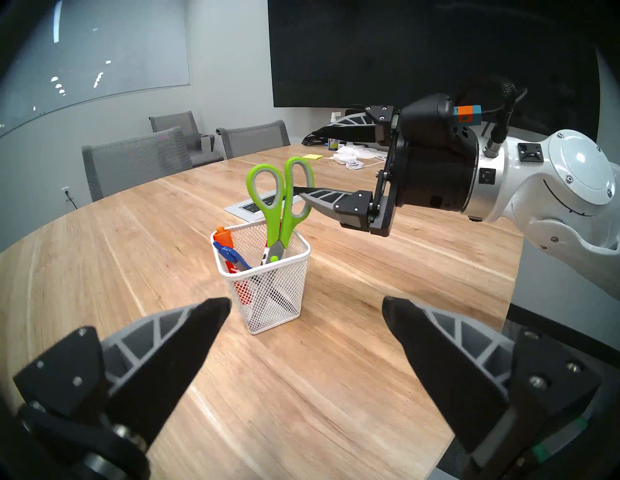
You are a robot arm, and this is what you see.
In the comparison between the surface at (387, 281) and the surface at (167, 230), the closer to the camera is the surface at (387, 281).
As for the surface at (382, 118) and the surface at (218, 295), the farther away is the surface at (218, 295).
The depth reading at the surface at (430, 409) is 20.2 cm.
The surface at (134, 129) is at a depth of 200.3 cm.
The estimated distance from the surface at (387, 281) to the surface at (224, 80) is 223.8 cm.
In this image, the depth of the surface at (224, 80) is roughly 186.4 cm.
